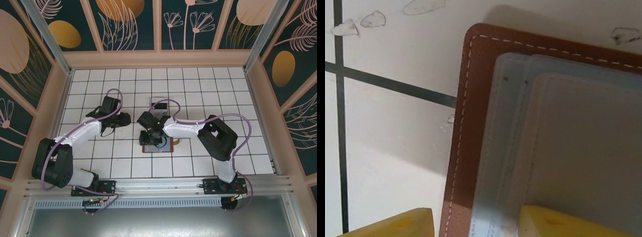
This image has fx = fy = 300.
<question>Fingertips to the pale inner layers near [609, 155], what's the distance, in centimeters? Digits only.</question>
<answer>4.4</answer>
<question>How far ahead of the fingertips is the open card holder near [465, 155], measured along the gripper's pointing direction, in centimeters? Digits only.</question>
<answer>1.2</answer>
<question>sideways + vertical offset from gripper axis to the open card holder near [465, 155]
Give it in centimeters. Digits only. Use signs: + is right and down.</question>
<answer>(-0.4, -1.7)</answer>
